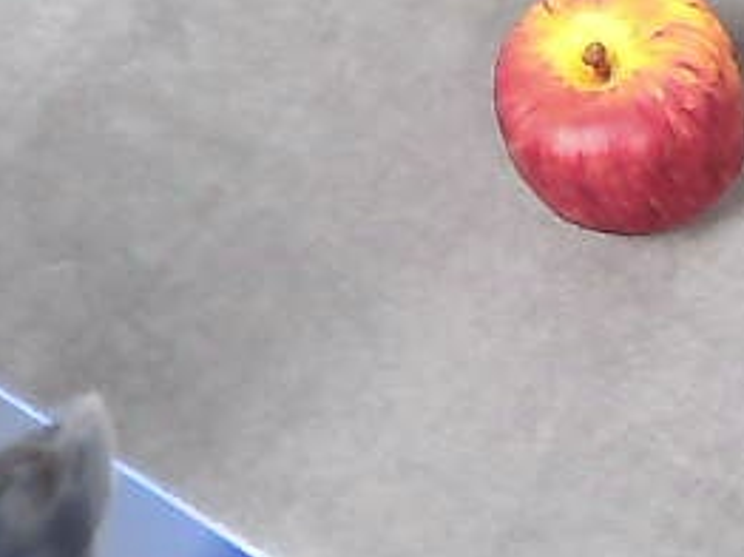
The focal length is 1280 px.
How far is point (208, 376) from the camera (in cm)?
40.2
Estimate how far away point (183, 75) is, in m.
0.451
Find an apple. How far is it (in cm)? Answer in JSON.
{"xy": [623, 100], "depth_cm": 33.6}
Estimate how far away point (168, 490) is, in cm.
38.9
